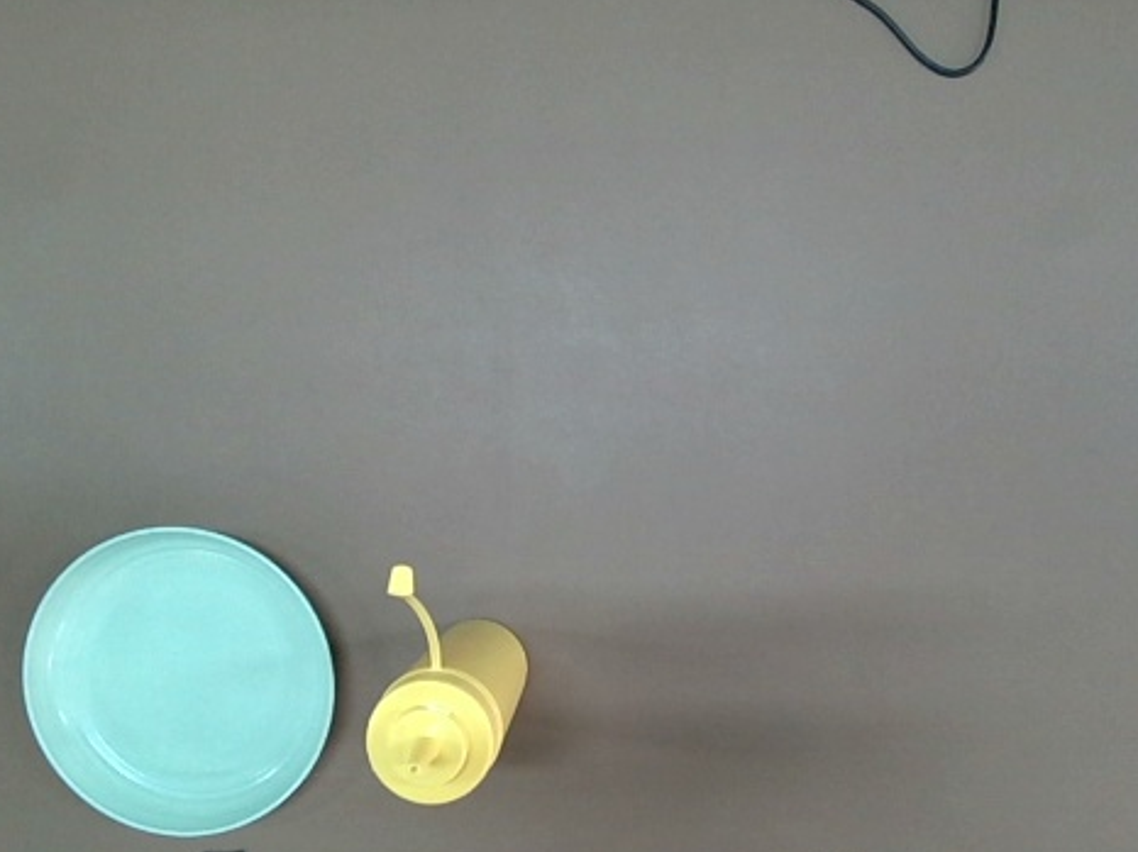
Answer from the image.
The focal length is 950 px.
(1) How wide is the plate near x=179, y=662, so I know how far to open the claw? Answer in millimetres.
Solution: 197
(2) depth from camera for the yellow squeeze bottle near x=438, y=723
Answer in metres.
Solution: 0.440
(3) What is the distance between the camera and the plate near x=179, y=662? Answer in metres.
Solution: 0.604
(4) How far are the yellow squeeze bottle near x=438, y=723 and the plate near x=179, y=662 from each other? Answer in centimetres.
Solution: 25.5
